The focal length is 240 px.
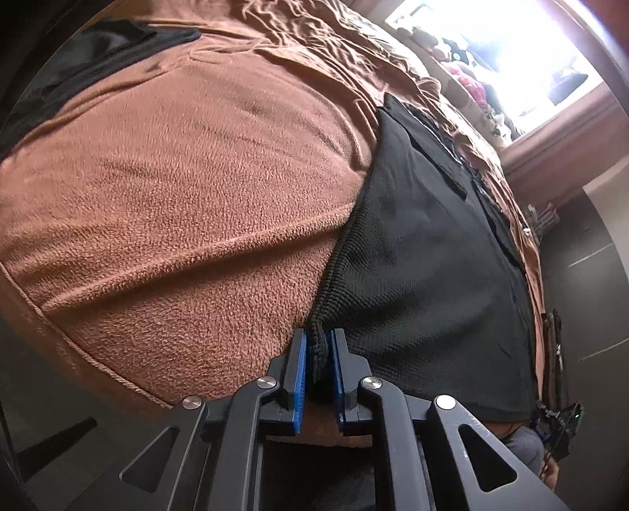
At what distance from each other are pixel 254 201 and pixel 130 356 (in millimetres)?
104

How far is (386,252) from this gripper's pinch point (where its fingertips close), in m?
0.081

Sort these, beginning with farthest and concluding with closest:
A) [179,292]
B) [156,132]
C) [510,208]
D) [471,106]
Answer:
1. [471,106]
2. [510,208]
3. [156,132]
4. [179,292]

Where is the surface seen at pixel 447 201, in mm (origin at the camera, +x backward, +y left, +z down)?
(-297, -187, -102)

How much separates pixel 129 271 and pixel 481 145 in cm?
150.6

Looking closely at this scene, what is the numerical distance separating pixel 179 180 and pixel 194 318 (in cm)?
7.7

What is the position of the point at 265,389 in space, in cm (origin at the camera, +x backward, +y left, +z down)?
(-7.4, 1.7, 4.0)

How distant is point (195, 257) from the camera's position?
0.095m

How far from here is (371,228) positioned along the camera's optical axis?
166 millimetres

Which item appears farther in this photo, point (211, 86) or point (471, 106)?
point (471, 106)

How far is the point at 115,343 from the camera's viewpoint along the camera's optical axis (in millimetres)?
69

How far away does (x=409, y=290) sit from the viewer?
17.0 centimetres

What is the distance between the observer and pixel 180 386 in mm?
79

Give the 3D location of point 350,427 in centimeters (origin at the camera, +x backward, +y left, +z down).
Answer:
(-6.5, -1.1, 5.0)

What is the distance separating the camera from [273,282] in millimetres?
118

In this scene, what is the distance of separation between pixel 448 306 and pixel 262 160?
0.648 feet

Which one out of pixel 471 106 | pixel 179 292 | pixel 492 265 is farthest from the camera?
pixel 471 106

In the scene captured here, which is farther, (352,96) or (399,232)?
(352,96)

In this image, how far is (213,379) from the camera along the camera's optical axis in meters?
0.086

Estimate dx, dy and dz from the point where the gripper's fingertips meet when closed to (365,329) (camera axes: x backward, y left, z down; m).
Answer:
(-0.005, -0.029, -0.002)

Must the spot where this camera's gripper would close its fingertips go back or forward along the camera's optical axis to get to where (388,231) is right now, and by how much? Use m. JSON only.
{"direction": "forward", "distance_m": 0.049}

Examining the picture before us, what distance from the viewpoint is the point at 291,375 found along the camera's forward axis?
8.1 centimetres

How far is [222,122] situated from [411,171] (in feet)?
0.699

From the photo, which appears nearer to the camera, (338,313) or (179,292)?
(179,292)

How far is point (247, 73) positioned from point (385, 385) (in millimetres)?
295

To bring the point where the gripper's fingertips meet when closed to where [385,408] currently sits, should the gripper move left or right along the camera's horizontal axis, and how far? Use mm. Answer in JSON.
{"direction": "right", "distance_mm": 22}

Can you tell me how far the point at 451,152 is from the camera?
0.456 m
